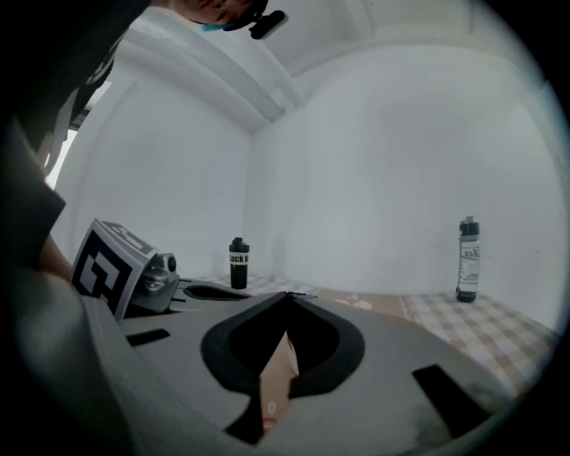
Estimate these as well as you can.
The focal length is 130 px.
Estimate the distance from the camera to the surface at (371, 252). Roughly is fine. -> 0.46 m
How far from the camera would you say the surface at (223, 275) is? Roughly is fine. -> 0.68 m
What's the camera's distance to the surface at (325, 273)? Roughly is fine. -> 0.55 m
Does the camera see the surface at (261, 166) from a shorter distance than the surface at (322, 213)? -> No
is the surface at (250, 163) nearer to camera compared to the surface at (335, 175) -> No
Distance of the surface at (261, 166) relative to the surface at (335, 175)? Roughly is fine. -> 0.54 m
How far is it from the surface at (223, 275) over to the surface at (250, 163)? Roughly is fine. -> 0.82 m
